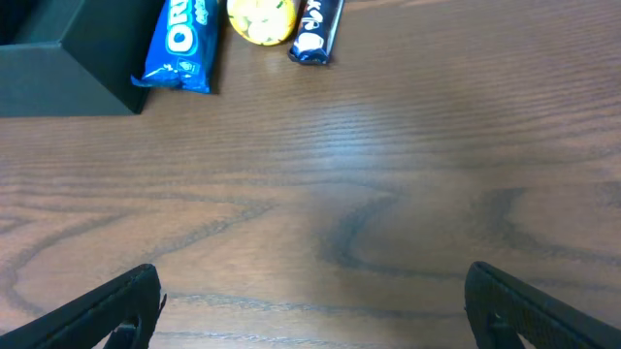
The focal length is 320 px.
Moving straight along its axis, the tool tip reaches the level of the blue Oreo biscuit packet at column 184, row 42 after 7.9 inches.
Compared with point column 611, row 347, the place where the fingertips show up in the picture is higher.
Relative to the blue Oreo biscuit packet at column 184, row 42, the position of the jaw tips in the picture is lower.
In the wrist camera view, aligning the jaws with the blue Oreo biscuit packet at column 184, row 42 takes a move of 3.9 inches left and 2.5 inches up.
